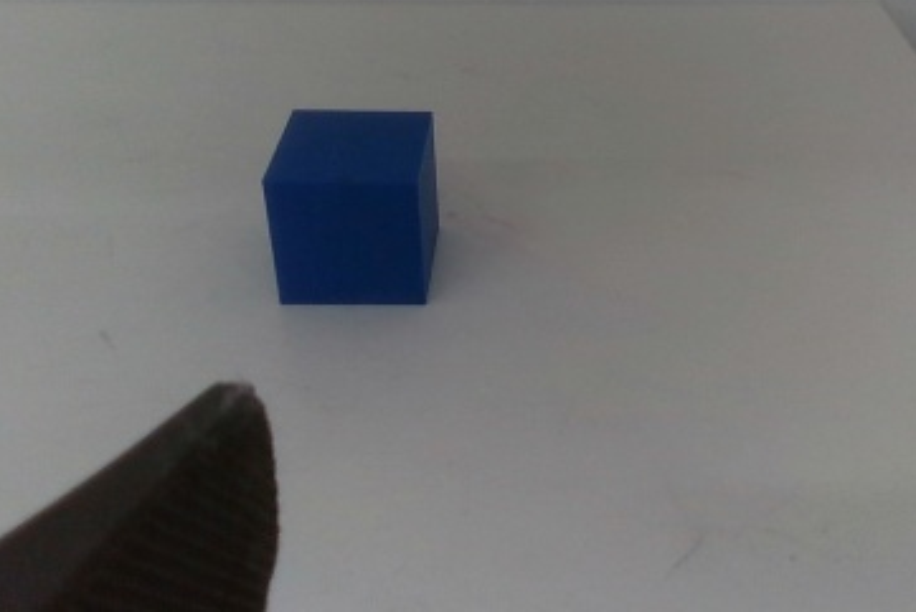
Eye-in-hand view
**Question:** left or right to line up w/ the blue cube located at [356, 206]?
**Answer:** For alignment with the blue cube located at [356, 206], the direction of travel is left.

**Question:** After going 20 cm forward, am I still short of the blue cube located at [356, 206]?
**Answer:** Yes.

